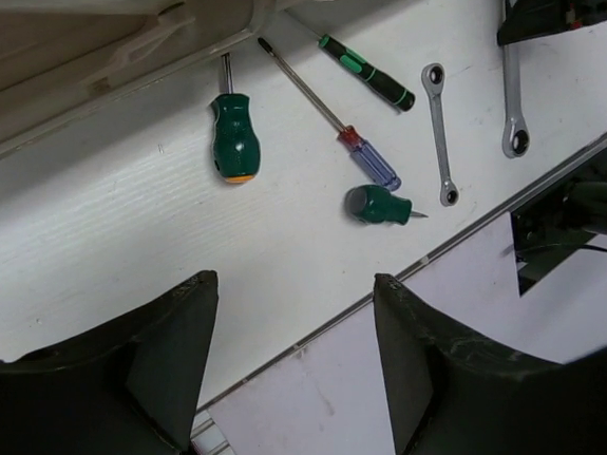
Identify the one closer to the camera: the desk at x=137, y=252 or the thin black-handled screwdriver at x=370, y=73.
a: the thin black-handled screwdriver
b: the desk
b
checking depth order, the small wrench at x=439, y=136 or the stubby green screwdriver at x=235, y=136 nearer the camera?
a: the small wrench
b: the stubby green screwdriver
b
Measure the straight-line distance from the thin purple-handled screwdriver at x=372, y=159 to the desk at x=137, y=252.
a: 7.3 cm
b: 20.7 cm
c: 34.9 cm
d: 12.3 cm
b
